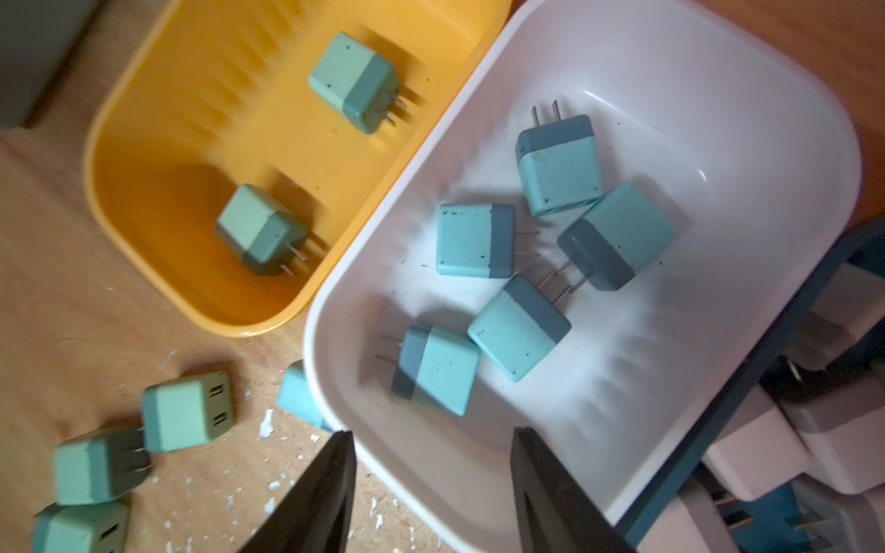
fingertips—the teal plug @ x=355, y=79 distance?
19.7 centimeters.

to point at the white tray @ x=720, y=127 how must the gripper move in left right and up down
15.5 centimeters right, 7.7 centimeters up.

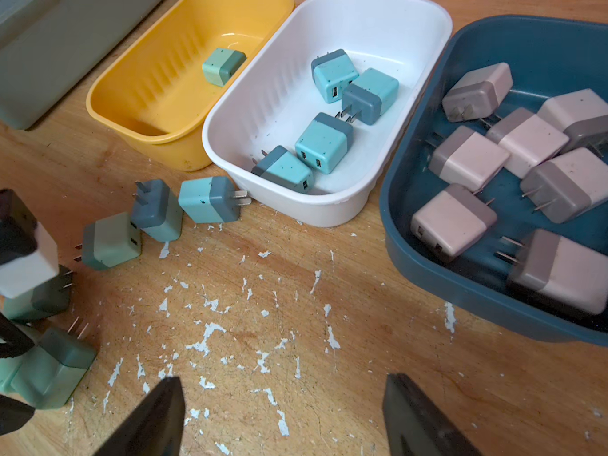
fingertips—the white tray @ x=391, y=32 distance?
36.2 centimeters.

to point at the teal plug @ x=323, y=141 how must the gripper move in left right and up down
3.6 centimeters right, 2.4 centimeters up.

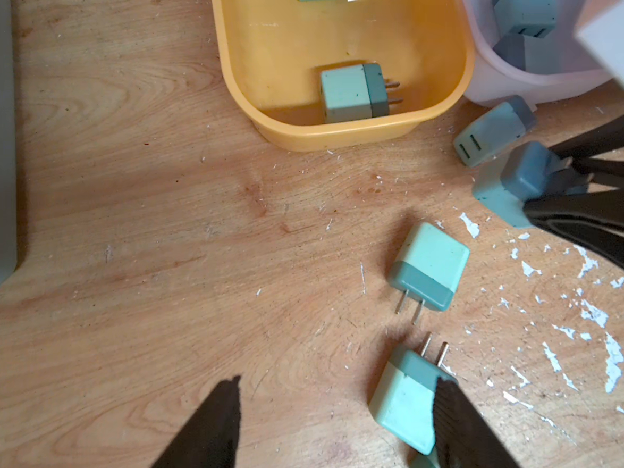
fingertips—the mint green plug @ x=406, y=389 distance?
14.7 centimeters.

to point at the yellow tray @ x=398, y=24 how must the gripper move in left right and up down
5.7 centimeters right, 7.1 centimeters up.

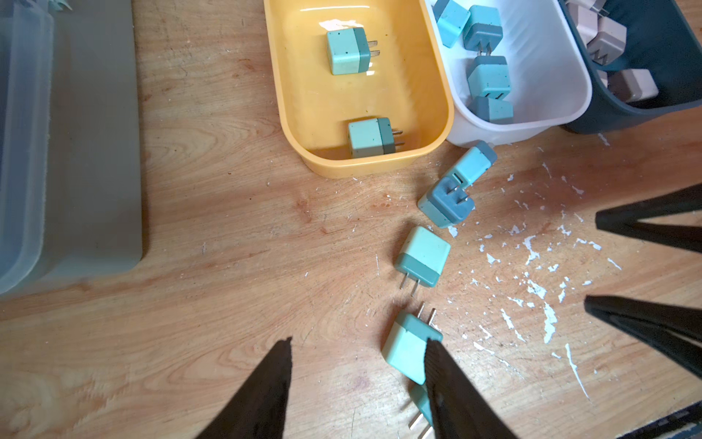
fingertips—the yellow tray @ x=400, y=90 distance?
29.3 centimeters.

